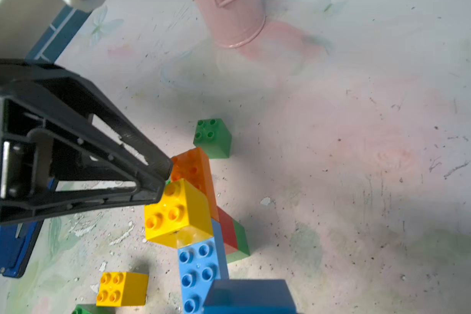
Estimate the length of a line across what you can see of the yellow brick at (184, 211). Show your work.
True size: about 4.5 cm
Edge pixels: (145, 223), (208, 205)
Apparent size = sqrt((208 - 145)^2 + (223 - 205)^2) = 66 px
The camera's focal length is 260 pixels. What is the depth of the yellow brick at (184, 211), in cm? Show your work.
Depth = focal length * true size / apparent size = 260 * 4.5 / 66 = 17.7 cm
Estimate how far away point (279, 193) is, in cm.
29.9
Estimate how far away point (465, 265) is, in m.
0.224
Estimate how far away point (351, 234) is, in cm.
26.0
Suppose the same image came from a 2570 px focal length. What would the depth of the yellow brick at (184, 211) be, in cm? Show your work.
Depth = focal length * true size / apparent size = 2570 * 4.5 / 66 = 175.2 cm
